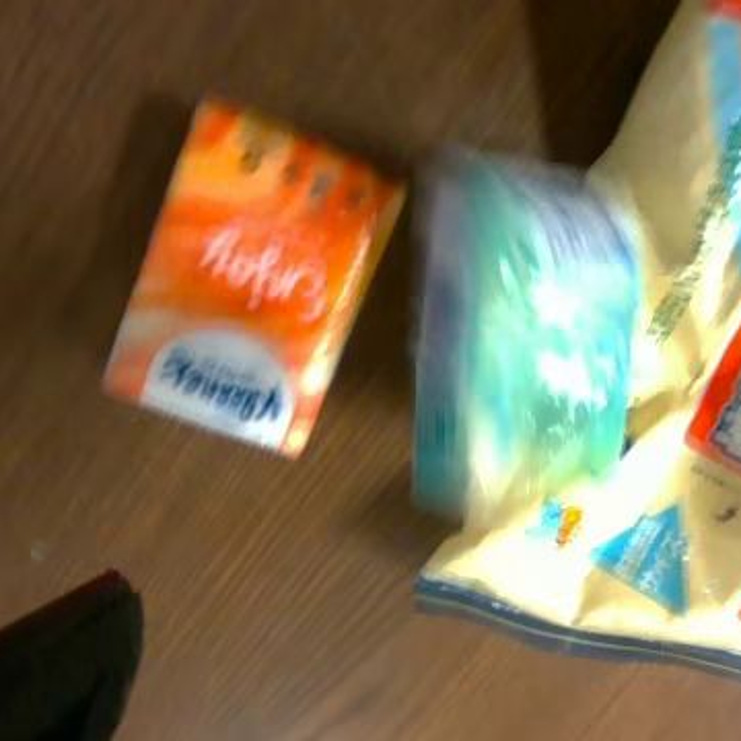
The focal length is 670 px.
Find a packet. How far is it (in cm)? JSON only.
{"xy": [278, 213], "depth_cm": 16.3}
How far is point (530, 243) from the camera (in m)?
0.157
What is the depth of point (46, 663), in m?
0.074
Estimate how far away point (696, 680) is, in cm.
24.1
